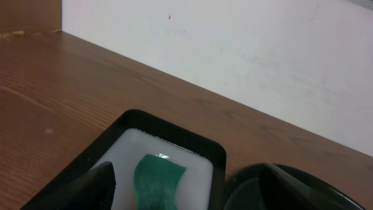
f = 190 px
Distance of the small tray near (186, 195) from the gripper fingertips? approximately 200 millimetres
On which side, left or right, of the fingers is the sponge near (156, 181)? left
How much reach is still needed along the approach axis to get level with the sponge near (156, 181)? approximately 106 millimetres
